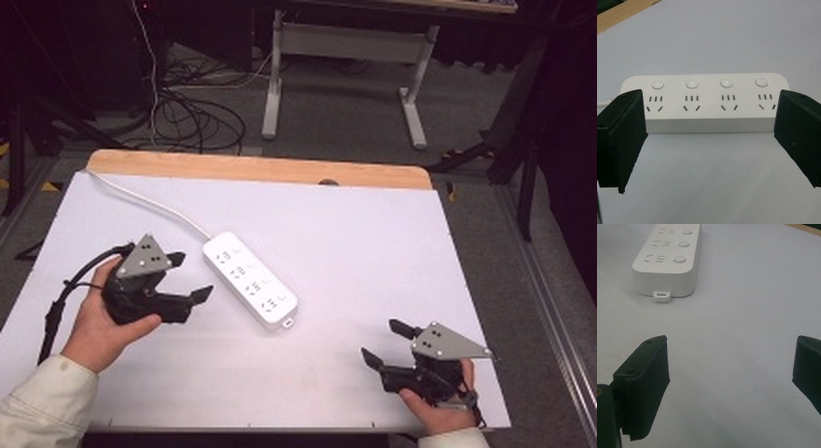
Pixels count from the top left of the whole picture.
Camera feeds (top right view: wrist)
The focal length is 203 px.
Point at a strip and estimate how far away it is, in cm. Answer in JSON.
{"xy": [703, 104], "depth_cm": 23.4}
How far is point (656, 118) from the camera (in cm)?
22.5
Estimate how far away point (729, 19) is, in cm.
38.5
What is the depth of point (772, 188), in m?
0.206
